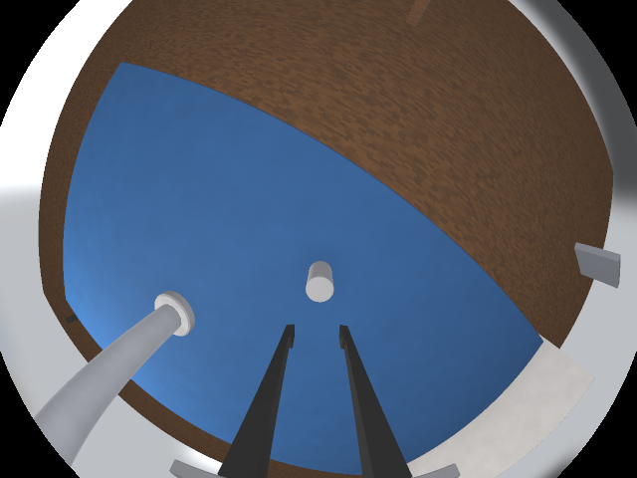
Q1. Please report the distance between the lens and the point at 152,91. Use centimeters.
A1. 25.0 centimeters

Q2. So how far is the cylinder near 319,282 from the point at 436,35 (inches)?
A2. 80.2 inches

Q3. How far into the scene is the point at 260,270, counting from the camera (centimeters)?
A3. 30.3 centimeters

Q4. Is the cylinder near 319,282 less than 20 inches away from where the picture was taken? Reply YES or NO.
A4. YES

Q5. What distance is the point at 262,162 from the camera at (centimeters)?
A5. 27.7 centimeters

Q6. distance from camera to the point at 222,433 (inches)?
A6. 15.8 inches

